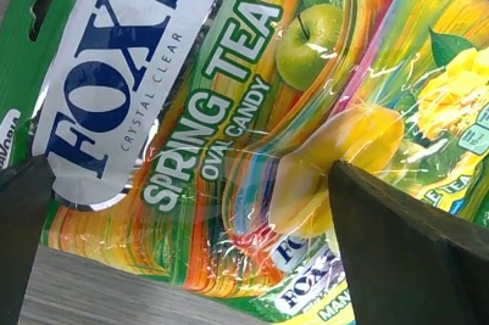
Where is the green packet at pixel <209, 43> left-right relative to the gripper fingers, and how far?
Right by 6 mm.
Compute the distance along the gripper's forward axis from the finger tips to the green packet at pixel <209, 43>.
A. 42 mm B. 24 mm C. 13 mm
C.
